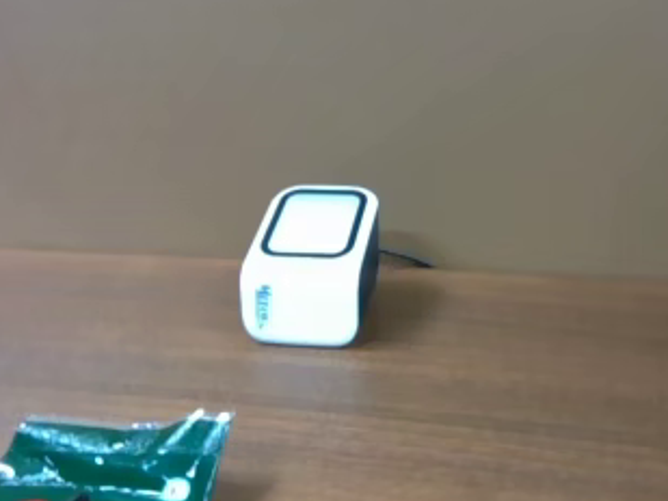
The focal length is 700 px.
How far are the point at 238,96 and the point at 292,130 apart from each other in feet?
0.182

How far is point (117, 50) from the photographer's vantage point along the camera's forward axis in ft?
2.166

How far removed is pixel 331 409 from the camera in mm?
454

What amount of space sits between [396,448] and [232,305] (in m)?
0.242

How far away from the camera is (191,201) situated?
69.9 centimetres

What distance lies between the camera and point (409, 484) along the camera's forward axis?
378 mm

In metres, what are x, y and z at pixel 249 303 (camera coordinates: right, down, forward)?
(-0.060, 0.040, 0.531)

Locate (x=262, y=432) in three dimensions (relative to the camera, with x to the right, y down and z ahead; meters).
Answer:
(-0.042, 0.113, 0.438)

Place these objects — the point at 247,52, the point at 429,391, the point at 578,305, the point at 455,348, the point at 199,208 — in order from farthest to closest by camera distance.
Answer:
1. the point at 199,208
2. the point at 247,52
3. the point at 578,305
4. the point at 455,348
5. the point at 429,391

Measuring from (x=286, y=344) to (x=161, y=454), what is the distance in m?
0.169

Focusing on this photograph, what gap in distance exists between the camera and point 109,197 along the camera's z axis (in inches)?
28.51

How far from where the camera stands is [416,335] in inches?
20.98

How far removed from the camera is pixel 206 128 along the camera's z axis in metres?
0.664

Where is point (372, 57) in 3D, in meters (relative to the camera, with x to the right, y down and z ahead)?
(0.034, -0.160, 0.591)

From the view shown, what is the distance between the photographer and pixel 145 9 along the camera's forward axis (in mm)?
638

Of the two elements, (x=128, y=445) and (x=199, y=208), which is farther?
(x=199, y=208)

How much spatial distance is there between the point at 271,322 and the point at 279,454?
0.133 m

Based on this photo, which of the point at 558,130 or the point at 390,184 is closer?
the point at 558,130

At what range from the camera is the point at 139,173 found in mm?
704

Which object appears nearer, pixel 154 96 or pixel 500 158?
pixel 500 158

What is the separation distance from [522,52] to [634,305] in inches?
8.85

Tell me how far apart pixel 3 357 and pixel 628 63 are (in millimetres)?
527

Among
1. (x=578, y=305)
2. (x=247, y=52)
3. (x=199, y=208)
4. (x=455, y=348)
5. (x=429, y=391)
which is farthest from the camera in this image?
(x=199, y=208)
